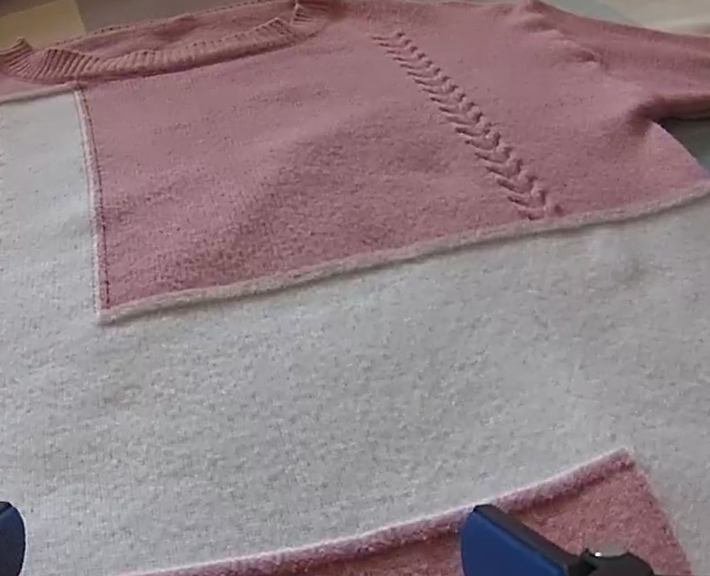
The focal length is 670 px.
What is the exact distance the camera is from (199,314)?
0.730 ft

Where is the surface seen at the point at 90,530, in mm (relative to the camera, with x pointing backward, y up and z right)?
(-160, -64, -69)

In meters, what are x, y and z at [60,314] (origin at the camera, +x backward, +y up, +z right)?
(-0.220, -0.008, -0.103)

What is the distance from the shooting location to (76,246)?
247mm

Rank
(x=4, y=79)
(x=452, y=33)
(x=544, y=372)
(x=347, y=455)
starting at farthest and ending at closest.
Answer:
(x=452, y=33), (x=4, y=79), (x=544, y=372), (x=347, y=455)

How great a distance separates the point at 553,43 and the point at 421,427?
30.8cm

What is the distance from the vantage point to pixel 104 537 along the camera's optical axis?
160mm

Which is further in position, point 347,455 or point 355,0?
point 355,0

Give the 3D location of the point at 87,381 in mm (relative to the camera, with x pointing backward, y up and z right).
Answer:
(-199, -29, -84)

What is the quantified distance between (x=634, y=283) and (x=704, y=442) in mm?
73

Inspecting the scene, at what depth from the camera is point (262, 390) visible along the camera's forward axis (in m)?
0.20

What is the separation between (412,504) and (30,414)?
0.391 ft

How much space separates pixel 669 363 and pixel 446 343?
83 mm

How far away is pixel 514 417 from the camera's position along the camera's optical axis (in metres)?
0.20

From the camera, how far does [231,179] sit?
277 mm

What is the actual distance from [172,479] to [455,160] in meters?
0.19

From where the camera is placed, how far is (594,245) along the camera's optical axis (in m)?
0.26

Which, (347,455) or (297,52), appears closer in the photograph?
(347,455)

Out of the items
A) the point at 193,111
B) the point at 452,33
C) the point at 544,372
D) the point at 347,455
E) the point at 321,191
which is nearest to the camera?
the point at 347,455

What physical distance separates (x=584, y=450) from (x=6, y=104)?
34.5cm

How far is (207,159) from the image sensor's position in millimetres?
293

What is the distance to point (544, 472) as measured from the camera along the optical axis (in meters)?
0.18
